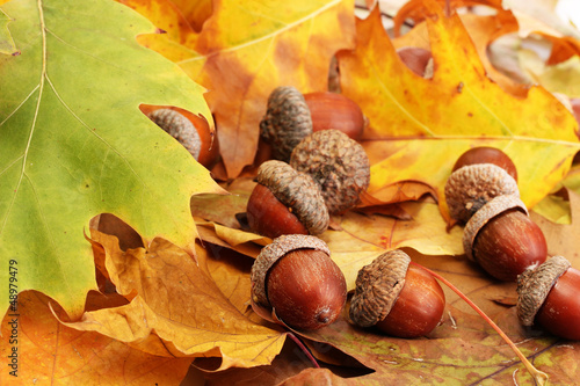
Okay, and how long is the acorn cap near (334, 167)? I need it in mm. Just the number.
24
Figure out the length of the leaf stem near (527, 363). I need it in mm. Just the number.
41
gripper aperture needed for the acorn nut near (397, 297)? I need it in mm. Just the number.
19
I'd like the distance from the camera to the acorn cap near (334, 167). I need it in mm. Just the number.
231
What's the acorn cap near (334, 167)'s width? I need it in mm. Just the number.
17
